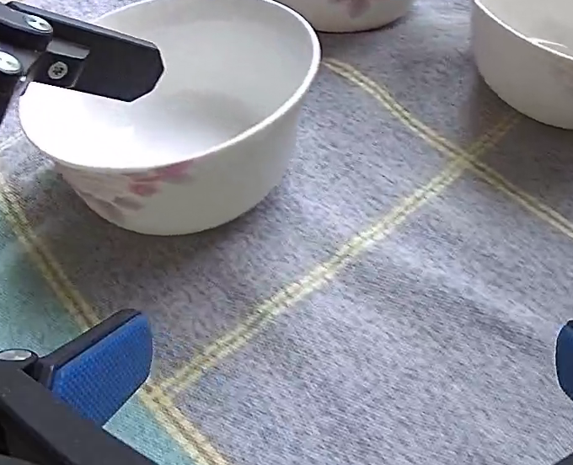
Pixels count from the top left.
[request] Identify the one closer to the camera: the spot at (212, 79) or the spot at (217, 352).
[reply] The spot at (217, 352) is nearer.
[request] Is the spot at (367, 463) farther from the camera than the grey cloth near (462, 271)?
[reply] Nope.
[request] Farther one, the spot at (335, 433) or the spot at (444, 20)?
[reply] The spot at (444, 20), by depth.
[request] So how far is the spot at (212, 79) from the grey cloth near (462, 271)?
[reply] Close to 5.1 in.
[request] What distance separates the spot at (335, 433) from the spot at (413, 99)?
[reply] About 6.2 in, straight-line.
[request] What distance is there between the spot at (444, 20) and the spot at (367, 463)?
[reply] I'd say 9.2 in.
[request] Does the spot at (167, 153) fall at a range of less than 6 in from the camera?
[reply] Nope.
[request] For this image, determine the depth of the spot at (413, 99).
[reply] It's 10.8 in away.
